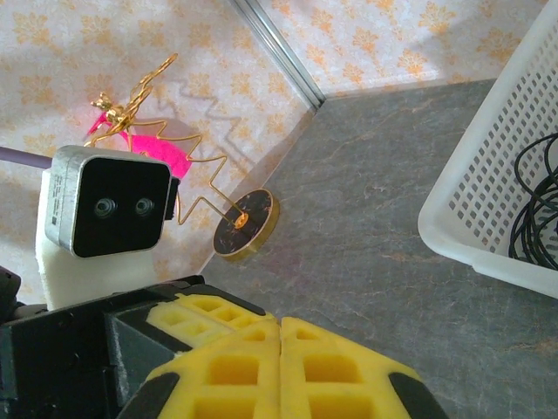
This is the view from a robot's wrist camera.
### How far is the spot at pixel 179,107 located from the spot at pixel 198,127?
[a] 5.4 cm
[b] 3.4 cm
[a]

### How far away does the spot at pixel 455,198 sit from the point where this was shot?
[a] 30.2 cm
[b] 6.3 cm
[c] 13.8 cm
[a]

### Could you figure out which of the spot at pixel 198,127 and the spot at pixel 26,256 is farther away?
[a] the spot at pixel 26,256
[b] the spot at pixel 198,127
[b]

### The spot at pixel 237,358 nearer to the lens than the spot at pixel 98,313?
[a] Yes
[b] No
[a]

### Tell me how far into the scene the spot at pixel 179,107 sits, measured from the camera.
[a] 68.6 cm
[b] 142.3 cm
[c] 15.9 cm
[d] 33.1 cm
[a]

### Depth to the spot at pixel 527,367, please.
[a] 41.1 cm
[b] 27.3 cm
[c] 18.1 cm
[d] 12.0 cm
[b]

